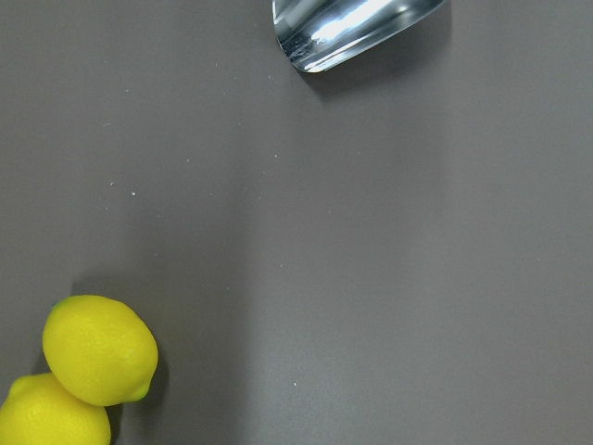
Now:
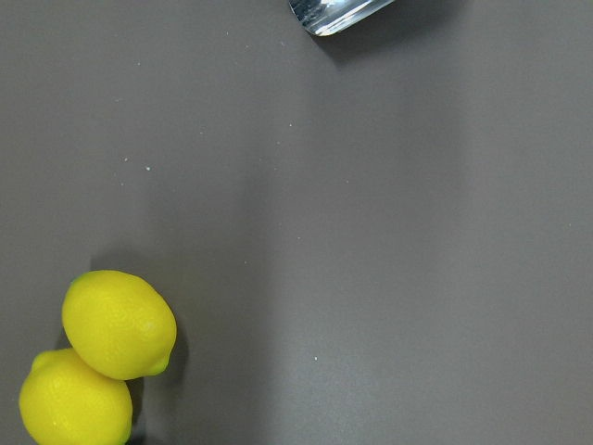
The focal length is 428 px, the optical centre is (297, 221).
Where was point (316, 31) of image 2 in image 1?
[304, 68]
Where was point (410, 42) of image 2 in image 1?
[393, 81]
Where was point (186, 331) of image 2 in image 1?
[167, 355]
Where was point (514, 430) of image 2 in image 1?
out of view
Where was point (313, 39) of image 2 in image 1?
[300, 74]
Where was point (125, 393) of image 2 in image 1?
[104, 419]
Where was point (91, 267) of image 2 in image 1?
[72, 290]
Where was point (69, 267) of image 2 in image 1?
[50, 289]
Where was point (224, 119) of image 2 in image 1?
[211, 147]
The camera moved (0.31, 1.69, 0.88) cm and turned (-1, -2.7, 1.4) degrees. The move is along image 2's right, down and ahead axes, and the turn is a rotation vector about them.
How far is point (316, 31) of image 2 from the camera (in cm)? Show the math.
Same point in image 1: (304, 68)
Lens distortion: small
Corrected for the turn = (304, 68) rotated by (1, 2.7, -1.4) degrees = (320, 59)
Parallax in y = 59 - 31 = 28 px
Pixels from centre = 59 - 221 = -162 px
Depth = (focal length * move down - pixels from centre * move ahead) / parallax = (428 * 1.69 - (-162) * 0.88) / 28 = (723.32 - (-142.56)) / 28 = 865.88 / 28 = 30.9 cm
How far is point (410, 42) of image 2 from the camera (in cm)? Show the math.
Same point in image 1: (393, 81)
Lens distortion: small
Corrected for the turn = (393, 81) rotated by (1, 2.7, -1.4) degrees = (411, 68)
Parallax in y = 68 - 42 = 26 px
Pixels from centre = 68 - 221 = -153 px
Depth = (focal length * move down - pixels from centre * move ahead) / parallax = (428 * 1.69 - (-153) * 0.88) / 26 = (723.32 - (-134.64)) / 26 = 857.96 / 26 = 33.0 cm
